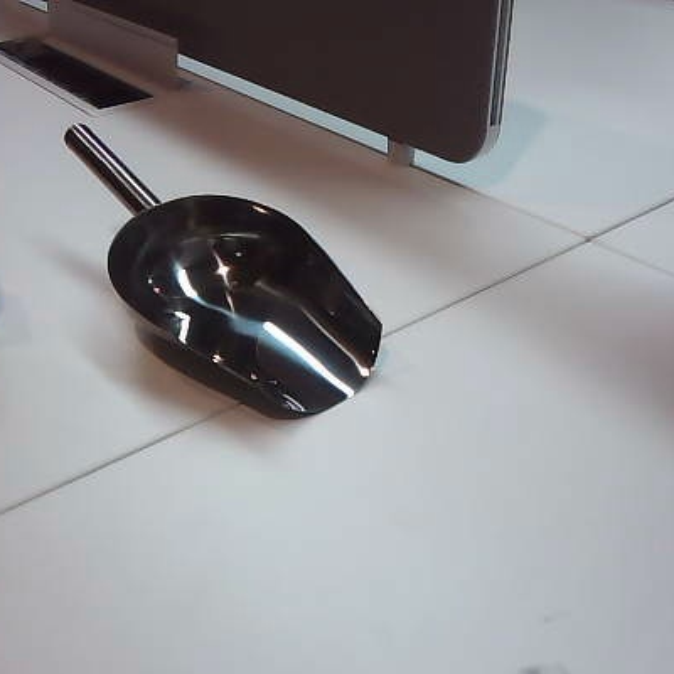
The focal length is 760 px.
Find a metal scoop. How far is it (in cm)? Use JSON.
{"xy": [241, 304], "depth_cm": 44.3}
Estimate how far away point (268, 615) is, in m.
0.30
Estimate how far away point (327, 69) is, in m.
0.67
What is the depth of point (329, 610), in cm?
30.4
